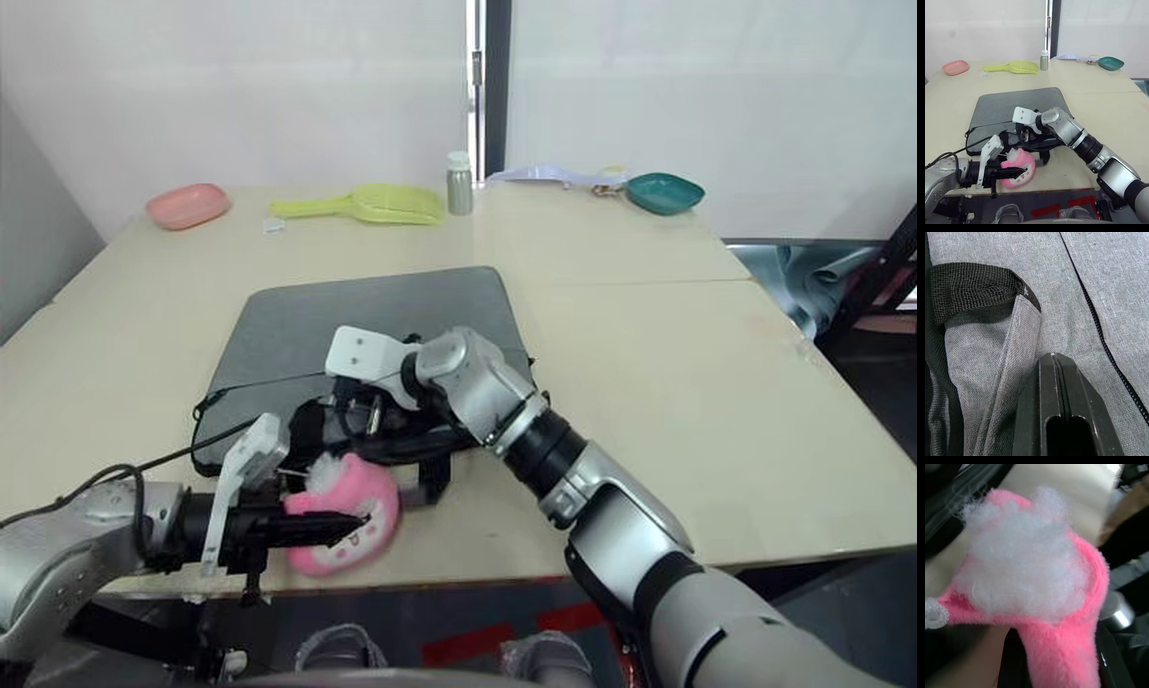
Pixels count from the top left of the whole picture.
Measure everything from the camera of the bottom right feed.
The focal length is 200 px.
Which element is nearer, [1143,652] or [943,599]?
[943,599]

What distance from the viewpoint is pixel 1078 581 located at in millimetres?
63

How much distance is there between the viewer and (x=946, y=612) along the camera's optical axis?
0.210ft

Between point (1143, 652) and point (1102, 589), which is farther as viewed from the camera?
point (1143, 652)

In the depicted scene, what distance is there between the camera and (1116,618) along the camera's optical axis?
1.231ft

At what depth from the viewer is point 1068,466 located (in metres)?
0.276

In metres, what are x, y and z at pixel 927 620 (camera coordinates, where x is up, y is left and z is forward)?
(-0.015, 0.038, 0.067)

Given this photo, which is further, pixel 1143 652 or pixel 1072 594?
pixel 1143 652

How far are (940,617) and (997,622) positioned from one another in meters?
0.022

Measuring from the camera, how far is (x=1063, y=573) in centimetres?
6.0

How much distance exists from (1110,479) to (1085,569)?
32.1 centimetres

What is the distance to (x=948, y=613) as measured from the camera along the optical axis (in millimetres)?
64

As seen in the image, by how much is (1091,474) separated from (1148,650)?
0.888ft

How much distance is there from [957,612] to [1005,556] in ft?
0.079

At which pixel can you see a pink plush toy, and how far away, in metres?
[1037, 580], 0.057 metres

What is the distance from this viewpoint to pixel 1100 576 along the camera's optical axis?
0.067m

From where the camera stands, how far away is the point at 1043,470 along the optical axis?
239mm

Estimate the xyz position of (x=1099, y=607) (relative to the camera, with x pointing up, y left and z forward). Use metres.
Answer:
(-0.010, -0.020, 0.064)
